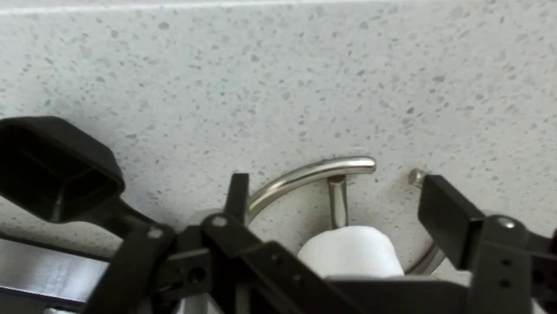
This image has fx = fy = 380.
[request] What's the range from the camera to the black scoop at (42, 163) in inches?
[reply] The distance from the camera to the black scoop at (42, 163) is 6.7 in.
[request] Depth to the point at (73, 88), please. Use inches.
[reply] Relative to the camera, the point at (73, 88) sits at a depth of 6.1 in.
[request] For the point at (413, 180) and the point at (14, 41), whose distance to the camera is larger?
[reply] Of the point at (413, 180) and the point at (14, 41), the one with the larger depth is the point at (413, 180).
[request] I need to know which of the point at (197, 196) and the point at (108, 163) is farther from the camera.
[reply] Of the point at (197, 196) and the point at (108, 163), the more remote from the camera is the point at (197, 196).
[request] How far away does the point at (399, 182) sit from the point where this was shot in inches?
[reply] Along the camera's viewing axis, the point at (399, 182) is 8.3 in out.
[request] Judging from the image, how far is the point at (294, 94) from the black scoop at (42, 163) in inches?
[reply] The actual distance between the point at (294, 94) and the black scoop at (42, 163) is close to 4.7 in.
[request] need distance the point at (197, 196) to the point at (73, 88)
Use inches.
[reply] The straight-line distance between the point at (197, 196) and the point at (73, 88) is 3.1 in.
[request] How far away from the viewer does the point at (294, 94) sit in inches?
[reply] The estimated depth of the point at (294, 94) from the camera is 6.6 in.
